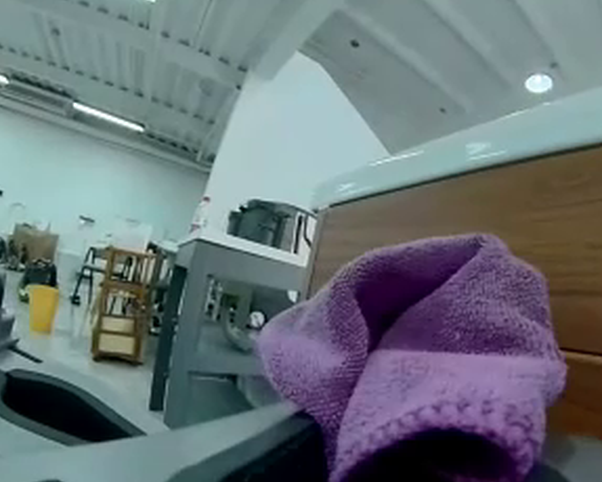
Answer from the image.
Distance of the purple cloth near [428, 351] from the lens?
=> about 0.08 meters
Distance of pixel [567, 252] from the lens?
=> about 0.08 meters
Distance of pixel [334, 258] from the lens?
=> about 0.22 meters
